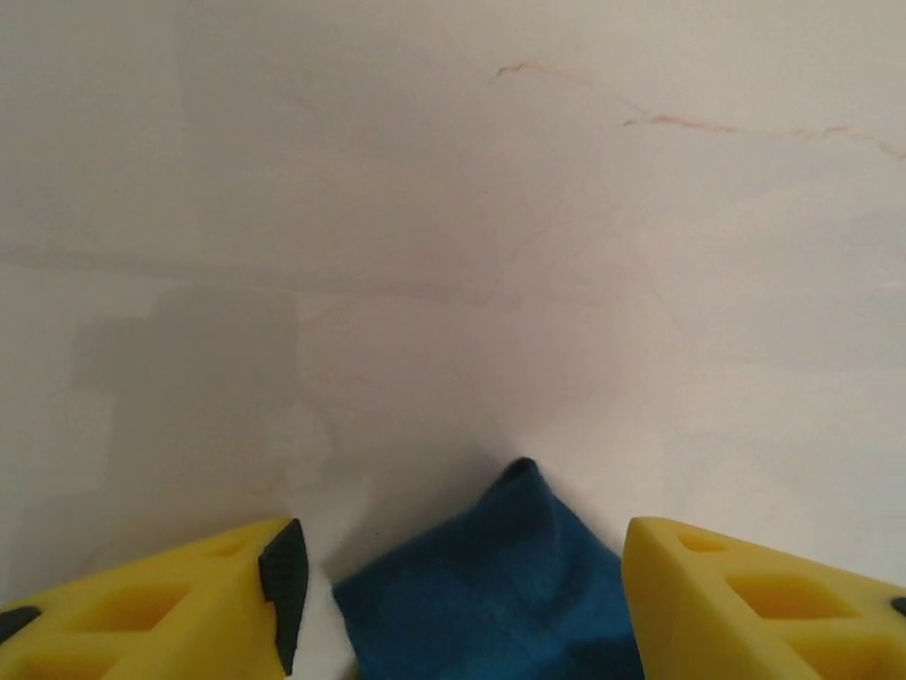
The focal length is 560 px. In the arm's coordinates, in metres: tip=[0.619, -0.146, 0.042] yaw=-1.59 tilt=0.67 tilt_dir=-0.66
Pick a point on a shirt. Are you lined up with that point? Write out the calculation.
Shirt: at (517, 588)
Going straight down, the gripper lands at: (452, 540)
Gap right in the image ≈ 0.011 m
Gap up in the image ≈ -0.009 m
Image right, in the arm's axes = (cos(yaw), sin(yaw)) = (cos(-1.59), sin(-1.59)) = (-0.019, -1.000)
Image up, in the arm's axes = (-sin(yaw), cos(yaw)) = (1.000, -0.019)
Move = gap right × image right + gap up × image up = 0.011 × (-0.019, -1.000) + (-0.009) × (1.000, -0.019) = (-0.009, -0.011) m
Target = tip + move = (0.619, -0.146) + (-0.009, -0.011) = (0.610, -0.157) m
Length of the move = √((-0.009)² + (-0.011)²) = 0.014 m
Lined up (within 0.02 m)? 0.014 < 0.02, so yes
